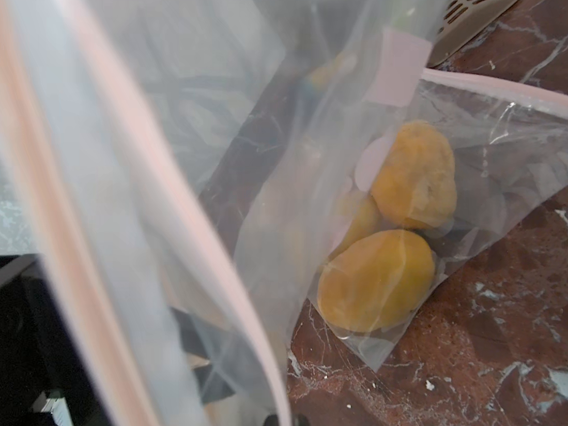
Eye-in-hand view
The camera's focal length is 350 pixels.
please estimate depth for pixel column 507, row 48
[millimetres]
326mm
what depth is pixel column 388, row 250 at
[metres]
0.244m
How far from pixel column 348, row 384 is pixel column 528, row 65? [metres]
0.292m
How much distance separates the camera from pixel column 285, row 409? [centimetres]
9.1cm
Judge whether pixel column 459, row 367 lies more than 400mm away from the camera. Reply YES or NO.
NO
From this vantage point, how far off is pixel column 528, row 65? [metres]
0.303m
